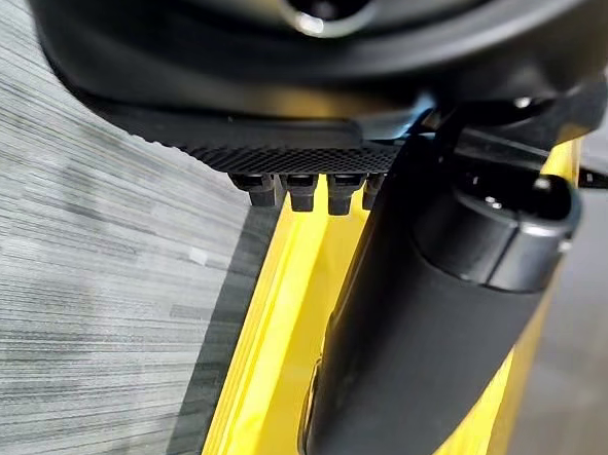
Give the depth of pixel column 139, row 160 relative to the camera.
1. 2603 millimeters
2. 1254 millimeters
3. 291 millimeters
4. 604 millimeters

4.

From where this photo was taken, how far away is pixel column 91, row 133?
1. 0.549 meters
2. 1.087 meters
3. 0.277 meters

1.

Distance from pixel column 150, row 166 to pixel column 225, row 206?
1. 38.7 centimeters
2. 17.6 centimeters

2.

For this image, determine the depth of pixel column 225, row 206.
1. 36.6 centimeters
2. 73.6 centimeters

2.

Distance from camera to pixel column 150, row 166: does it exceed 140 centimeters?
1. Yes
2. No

2.

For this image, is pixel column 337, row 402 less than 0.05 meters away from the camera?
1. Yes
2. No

2.

